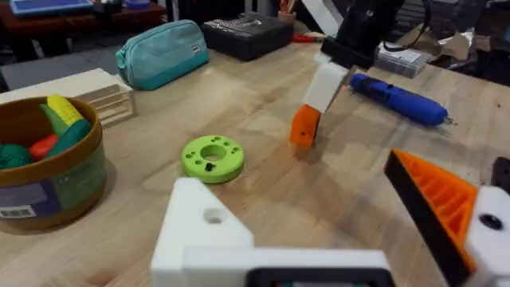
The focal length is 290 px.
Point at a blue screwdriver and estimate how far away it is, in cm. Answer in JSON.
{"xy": [411, 104], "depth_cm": 55.4}
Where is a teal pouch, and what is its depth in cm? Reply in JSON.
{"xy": [165, 52], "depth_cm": 60.1}
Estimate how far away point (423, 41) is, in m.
1.378
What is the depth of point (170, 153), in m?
0.440
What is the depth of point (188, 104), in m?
0.559
